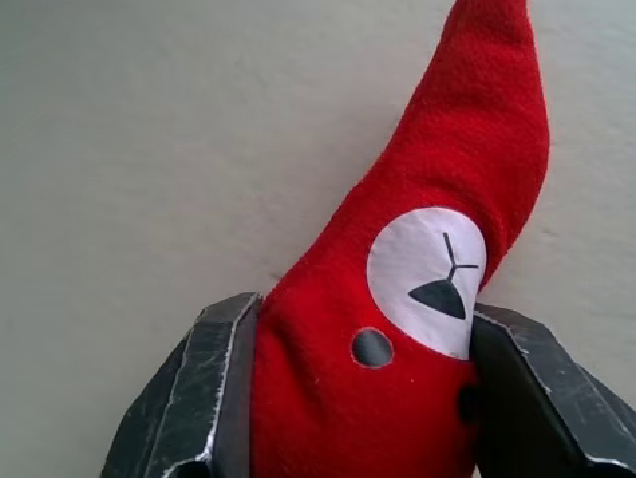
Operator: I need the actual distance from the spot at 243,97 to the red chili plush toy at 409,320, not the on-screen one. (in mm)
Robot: 75mm.
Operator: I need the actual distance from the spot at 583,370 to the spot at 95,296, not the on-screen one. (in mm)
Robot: 98mm.
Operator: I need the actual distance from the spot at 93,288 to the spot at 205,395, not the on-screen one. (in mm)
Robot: 67mm.
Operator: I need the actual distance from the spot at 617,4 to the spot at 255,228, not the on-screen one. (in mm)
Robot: 101mm.
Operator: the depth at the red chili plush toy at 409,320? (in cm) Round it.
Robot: 8cm.
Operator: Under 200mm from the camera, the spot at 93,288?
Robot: Yes.
